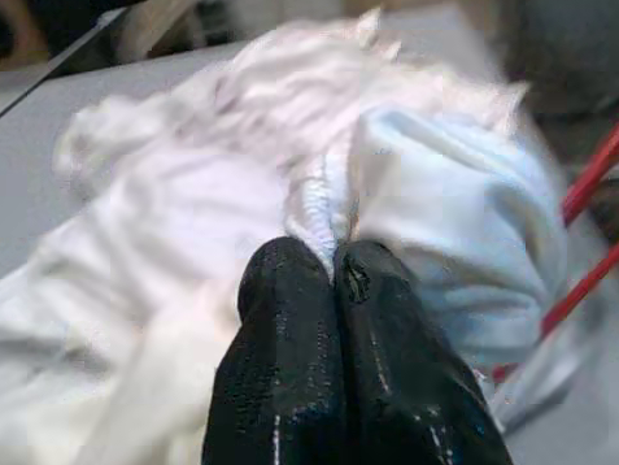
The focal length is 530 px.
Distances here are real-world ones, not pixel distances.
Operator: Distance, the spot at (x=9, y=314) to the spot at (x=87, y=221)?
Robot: 9.4 centimeters.
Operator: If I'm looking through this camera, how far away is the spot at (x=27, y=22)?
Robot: 92.6 centimeters.
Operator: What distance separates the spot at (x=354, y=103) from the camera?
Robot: 56.2 centimeters.
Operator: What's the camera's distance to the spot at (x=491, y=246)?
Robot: 9.6 centimeters.
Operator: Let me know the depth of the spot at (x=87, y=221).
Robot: 42.4 centimeters.
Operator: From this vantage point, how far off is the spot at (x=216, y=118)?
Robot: 53.4 centimeters.
